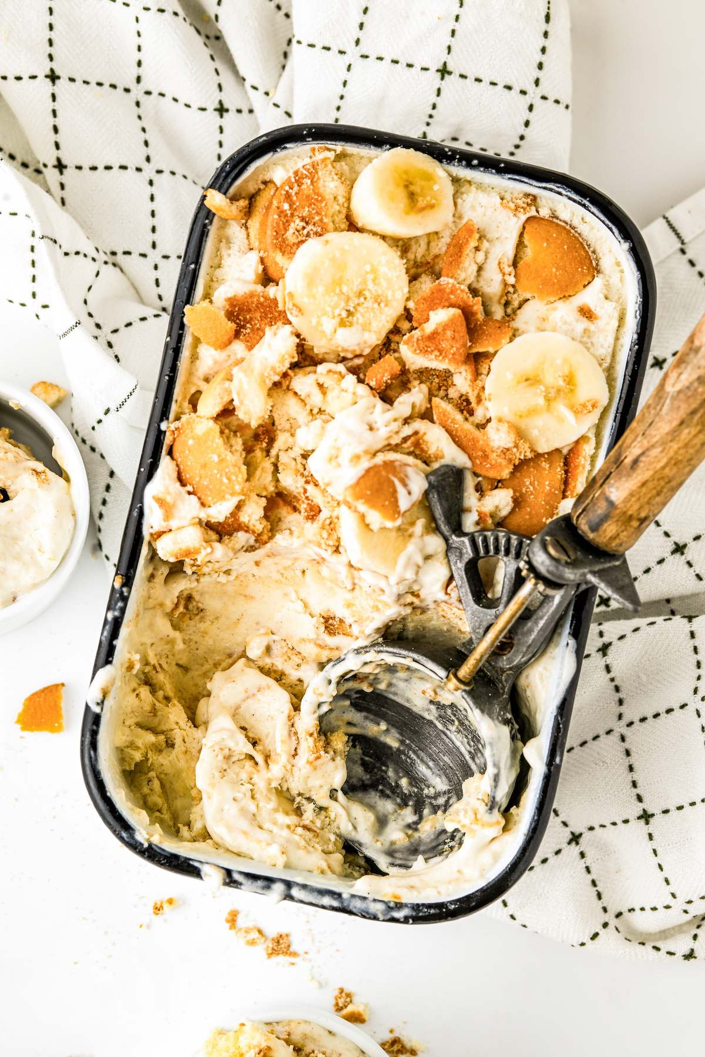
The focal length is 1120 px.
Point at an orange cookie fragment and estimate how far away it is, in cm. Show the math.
Position in the image: (297, 212)
Edge pixels: (260, 253), (337, 171)
Apparent span = sqrt((337 - 260)^2 + (253 - 171)^2) = 112 px
Actual span: about 2.8 cm
Distance = focal length * actual span / apparent span = 1120 * 2.8 / 112 = 28.0 cm
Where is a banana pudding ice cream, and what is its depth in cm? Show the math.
Position in the image: (338, 479)
Edge pixels: (201, 854), (465, 172)
Apparent span = sqrt((465 - 201)^2 + (854 - 172)^2) = 731 px
Actual span: about 18.6 cm
Distance = focal length * actual span / apparent span = 1120 * 18.6 / 731 = 28.5 cm
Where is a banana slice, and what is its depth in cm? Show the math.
Position in the image: (345, 290)
Edge pixels: (304, 336), (387, 245)
Apparent span = sqrt((387 - 304)^2 + (336 - 245)^2) = 123 px
Actual span: about 3.1 cm
Distance = focal length * actual span / apparent span = 1120 * 3.1 / 123 = 28.2 cm
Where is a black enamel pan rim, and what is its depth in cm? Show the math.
Position in the image: (157, 442)
Edge pixels: (291, 898), (430, 144)
Apparent span = sqrt((430 - 291)^2 + (898 - 144)^2) = 767 px
Actual span: about 19.1 cm
Distance = focal length * actual span / apparent span = 1120 * 19.1 / 767 = 27.9 cm
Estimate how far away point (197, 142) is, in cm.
34.1
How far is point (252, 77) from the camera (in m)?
0.337
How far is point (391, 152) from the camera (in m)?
0.277
